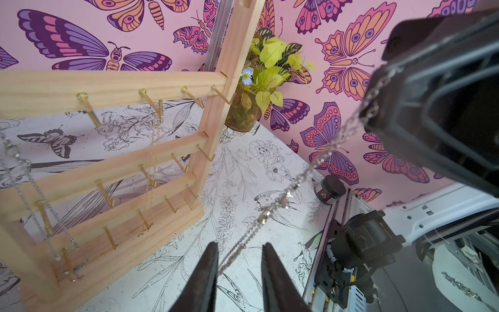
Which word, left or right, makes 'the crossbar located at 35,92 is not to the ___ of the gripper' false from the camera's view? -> left
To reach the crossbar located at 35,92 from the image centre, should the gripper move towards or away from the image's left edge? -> towards
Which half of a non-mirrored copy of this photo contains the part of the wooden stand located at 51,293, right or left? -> left
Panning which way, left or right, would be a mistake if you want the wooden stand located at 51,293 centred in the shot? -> right
